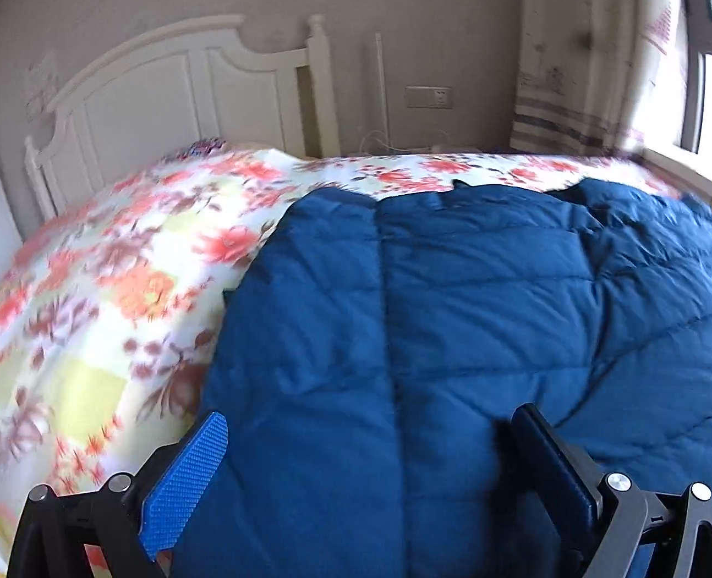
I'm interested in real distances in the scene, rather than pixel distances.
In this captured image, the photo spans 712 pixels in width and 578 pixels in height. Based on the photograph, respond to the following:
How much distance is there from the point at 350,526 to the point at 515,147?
115.4cm

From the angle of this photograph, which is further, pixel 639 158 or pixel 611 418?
pixel 639 158

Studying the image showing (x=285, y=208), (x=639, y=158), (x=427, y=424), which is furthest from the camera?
(x=639, y=158)

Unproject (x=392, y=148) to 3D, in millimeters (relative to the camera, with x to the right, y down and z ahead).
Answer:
(131, -525, 1184)

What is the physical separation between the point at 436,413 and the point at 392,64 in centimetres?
125.8

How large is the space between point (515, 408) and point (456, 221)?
0.438 ft

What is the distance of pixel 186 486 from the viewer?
0.243 feet

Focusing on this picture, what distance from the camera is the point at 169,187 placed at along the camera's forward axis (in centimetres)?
39.4

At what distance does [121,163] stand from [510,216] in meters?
1.52

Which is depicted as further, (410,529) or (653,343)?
(653,343)

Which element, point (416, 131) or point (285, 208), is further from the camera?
point (416, 131)

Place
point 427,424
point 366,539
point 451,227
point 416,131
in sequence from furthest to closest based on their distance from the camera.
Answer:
1. point 416,131
2. point 451,227
3. point 427,424
4. point 366,539

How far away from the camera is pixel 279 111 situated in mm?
1088

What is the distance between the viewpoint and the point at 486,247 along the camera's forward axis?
17.7 centimetres

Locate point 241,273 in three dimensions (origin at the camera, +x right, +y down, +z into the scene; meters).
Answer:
(-0.101, -0.015, 0.287)

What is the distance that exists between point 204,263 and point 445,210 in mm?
221

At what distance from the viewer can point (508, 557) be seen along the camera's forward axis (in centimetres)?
7.1

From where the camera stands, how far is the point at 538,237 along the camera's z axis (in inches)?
6.97

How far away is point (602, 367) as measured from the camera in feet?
0.38

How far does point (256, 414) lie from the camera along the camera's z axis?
11.7 cm

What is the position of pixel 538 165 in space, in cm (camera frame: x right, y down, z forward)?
(31.2, -22.1, 50.0)

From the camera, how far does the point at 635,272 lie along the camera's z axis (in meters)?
0.14

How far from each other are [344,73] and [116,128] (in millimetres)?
948
